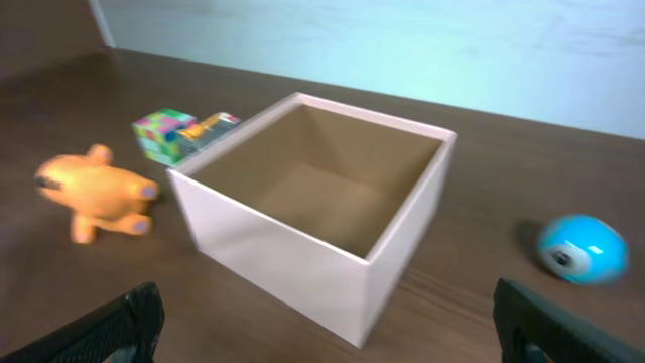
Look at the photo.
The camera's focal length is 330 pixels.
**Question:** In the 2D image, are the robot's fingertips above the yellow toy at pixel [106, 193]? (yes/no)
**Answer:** No.

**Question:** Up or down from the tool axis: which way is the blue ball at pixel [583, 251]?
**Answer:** The gripper should go down.

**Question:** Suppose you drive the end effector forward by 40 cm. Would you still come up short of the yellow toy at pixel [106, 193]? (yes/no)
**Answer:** No.

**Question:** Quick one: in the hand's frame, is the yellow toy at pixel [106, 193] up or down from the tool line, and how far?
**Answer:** Move the gripper 7.7 cm down.

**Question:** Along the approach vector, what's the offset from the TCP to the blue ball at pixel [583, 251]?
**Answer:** 14.8 cm more.

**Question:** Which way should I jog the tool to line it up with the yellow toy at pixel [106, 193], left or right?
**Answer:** Confirmed: left.

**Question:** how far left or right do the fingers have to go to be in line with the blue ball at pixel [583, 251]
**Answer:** Roughly 21.6 cm to the right.

